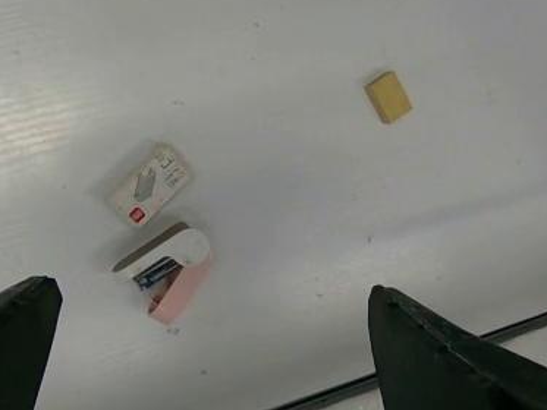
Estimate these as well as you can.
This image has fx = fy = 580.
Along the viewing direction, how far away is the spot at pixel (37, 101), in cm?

Close to 36.2 cm.

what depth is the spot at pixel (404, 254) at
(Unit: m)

Around 0.461 m.

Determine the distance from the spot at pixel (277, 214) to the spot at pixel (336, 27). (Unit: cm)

I get 14.1 cm.

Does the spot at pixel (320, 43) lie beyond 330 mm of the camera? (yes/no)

Yes

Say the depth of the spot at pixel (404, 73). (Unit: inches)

It's 17.5 in away.

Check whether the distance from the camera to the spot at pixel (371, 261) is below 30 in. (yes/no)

Yes

